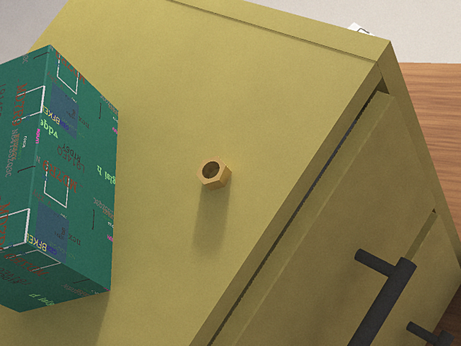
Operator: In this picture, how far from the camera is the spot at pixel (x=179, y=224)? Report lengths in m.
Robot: 0.355 m
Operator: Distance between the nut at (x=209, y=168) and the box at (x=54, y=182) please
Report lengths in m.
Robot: 0.085 m
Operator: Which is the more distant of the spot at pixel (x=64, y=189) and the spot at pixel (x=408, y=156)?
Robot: the spot at pixel (x=408, y=156)
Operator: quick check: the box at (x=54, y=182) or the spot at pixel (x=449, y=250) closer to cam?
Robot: the box at (x=54, y=182)
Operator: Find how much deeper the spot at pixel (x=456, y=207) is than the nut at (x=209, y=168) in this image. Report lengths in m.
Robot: 0.288 m
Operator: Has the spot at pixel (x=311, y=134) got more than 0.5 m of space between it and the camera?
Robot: nope
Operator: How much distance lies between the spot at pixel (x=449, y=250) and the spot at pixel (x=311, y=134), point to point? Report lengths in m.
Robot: 0.248 m
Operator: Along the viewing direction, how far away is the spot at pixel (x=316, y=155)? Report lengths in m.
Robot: 0.341 m
